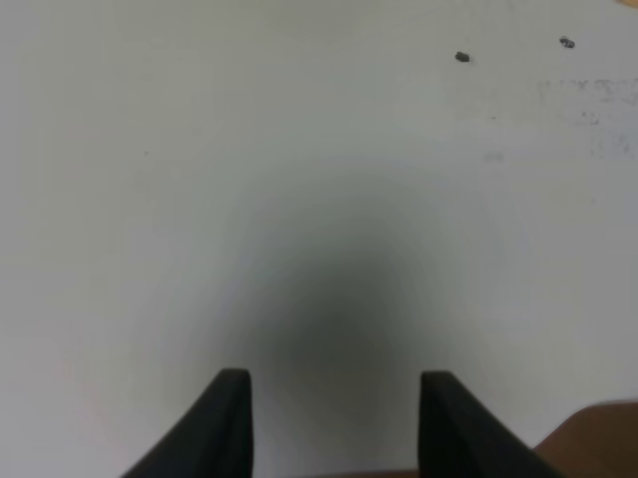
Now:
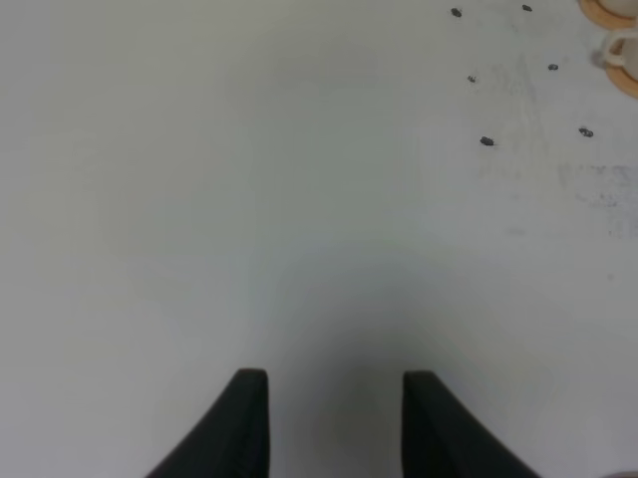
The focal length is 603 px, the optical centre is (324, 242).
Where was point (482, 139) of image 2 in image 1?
[458, 55]
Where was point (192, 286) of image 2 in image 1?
[148, 231]
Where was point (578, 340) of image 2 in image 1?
[557, 269]
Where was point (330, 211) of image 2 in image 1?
[294, 142]
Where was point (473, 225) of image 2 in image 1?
[447, 151]
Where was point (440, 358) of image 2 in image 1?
[414, 295]
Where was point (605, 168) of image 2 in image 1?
[587, 83]
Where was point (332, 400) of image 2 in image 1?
[304, 346]
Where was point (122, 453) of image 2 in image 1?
[84, 413]
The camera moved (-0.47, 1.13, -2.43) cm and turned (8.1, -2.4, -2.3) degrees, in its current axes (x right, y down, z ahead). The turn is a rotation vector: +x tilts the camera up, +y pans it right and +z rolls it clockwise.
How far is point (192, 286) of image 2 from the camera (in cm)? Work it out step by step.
Same point in image 1: (148, 231)
Lens distortion: small
Without the rotation = (148, 231) rotated by (-8.1, 2.4, 2.3) degrees = (173, 310)
Shift in y = 310 - 286 = 24 px
Pixels from centre = 310 - 242 = 68 px
Depth = (focal length * move down - pixels from centre * move ahead) / shift = (603 * 1.13 - 68 * (-2.43)) / 24 = (681.39 - (-165.24)) / 24 = 846.63 / 24 = 35.3 cm
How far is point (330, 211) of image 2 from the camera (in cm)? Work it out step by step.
Same point in image 1: (294, 142)
Lens distortion: small
Without the rotation = (294, 142) rotated by (-8.1, 2.4, 2.3) degrees = (322, 228)
Shift in y = 228 - 211 = 17 px
Pixels from centre = 228 - 242 = -14 px
Depth = (focal length * move down - pixels from centre * move ahead) / shift = (603 * 1.13 - (-14) * (-2.43)) / 17 = (681.39 - 34.02) / 17 = 647.37 / 17 = 38.1 cm
